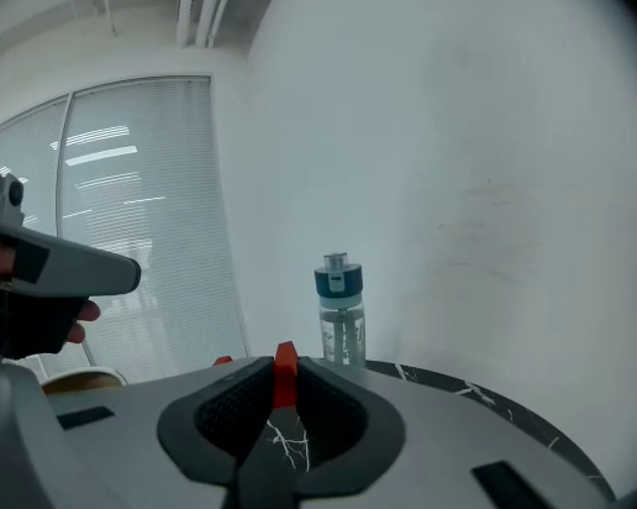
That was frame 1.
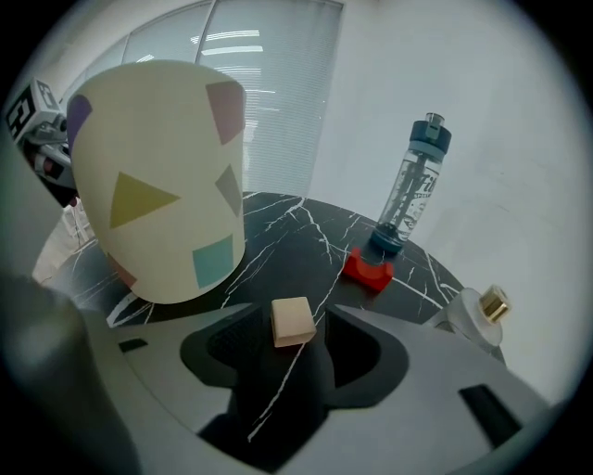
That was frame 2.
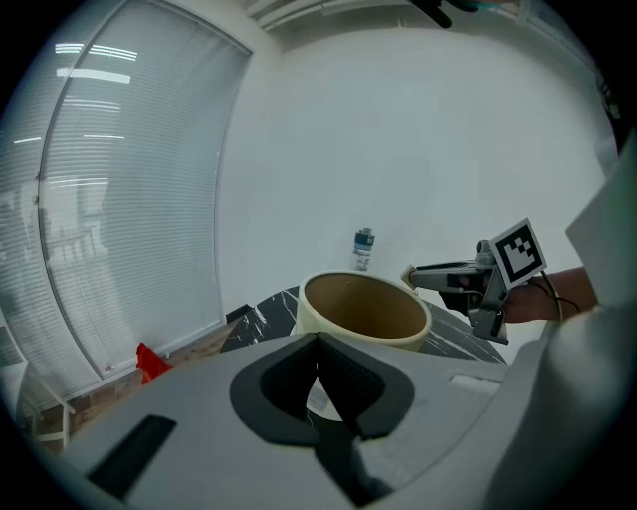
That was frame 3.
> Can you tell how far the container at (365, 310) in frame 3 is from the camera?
10.8 inches.
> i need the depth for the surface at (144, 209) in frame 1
31.6 inches.
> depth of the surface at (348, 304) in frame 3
11.2 inches.
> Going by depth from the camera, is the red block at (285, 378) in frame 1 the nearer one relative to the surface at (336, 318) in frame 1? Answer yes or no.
Yes.
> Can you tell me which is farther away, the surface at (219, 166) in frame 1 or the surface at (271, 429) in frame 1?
The surface at (219, 166) in frame 1.
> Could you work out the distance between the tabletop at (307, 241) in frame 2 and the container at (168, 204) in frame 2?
7.6 inches.
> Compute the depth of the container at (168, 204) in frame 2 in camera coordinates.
2.8 inches.
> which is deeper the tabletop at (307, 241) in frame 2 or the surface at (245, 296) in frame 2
The tabletop at (307, 241) in frame 2.
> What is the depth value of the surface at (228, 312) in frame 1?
42.5 inches.
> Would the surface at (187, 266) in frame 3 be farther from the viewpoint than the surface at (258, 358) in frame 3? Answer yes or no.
Yes.
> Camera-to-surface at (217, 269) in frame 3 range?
40.5 inches.
